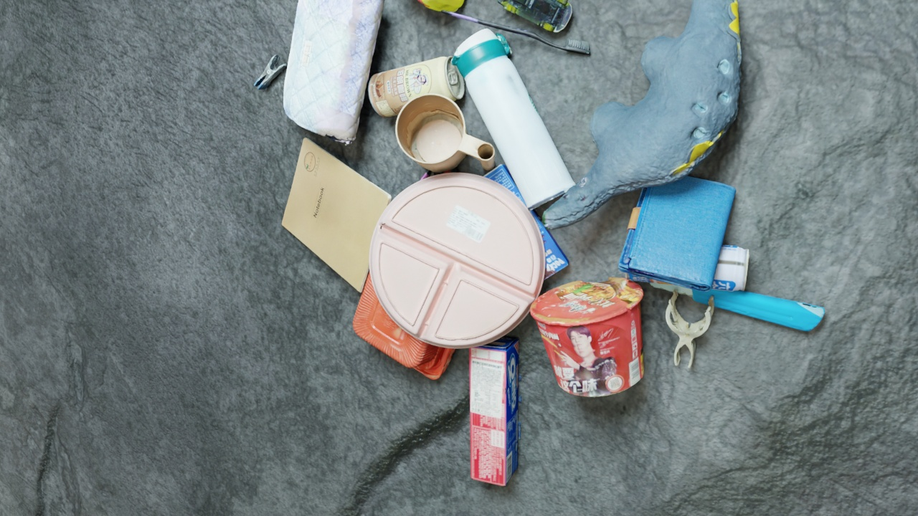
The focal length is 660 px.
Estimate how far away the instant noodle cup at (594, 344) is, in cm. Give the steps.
Opposite edges: (586, 281), (586, 396)
Physical span across the line of sight ≈ 14.2 cm
Span in the image = 396 − 281 = 115 px
Depth = focal length × physical span / span in the image = 660 × 14.2 / 115 = 81.5 cm
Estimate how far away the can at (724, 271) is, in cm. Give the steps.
Opposite edges: (625, 272), (745, 284)
Physical span across the line of sight ≈ 14.3 cm
Span in the image = √((745 − 625)² + (284 − 272)²) = 121 px
Depth = focal length × physical span / span in the image = 660 × 14.3 / 121 = 78.0 cm
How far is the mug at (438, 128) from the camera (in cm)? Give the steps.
Opposite edges: (399, 146), (494, 146)
Physical span across the line of sight ≈ 11.9 cm
Span in the image = 494 − 399 = 95 px
Depth = focal length × physical span / span in the image = 660 × 11.9 / 95 = 82.7 cm
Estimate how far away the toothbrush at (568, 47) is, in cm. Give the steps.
Opposite edges: (445, 12), (589, 44)
Physical span across the line of sight ≈ 17.8 cm
Span in the image = √((589 − 445)² + (44 − 12)²) = 148 px
Depth = focal length × physical span / span in the image = 660 × 17.8 / 148 = 79.4 cm
